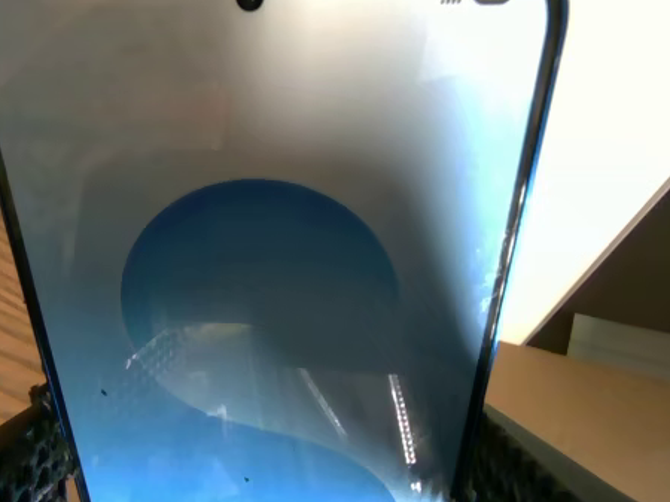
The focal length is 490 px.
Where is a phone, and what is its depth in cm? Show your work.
Position in the image: (262, 145)
Opposite edges: (15, 257), (509, 257)
Apparent size = 509 − 15 = 494 px
Actual size ≈ 7.5 cm
Depth = focal length × actual size / apparent size = 490 × 7.5 / 494 = 7.4 cm
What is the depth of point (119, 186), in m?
0.07
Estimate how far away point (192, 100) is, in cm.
6.6
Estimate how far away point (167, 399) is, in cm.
8.4
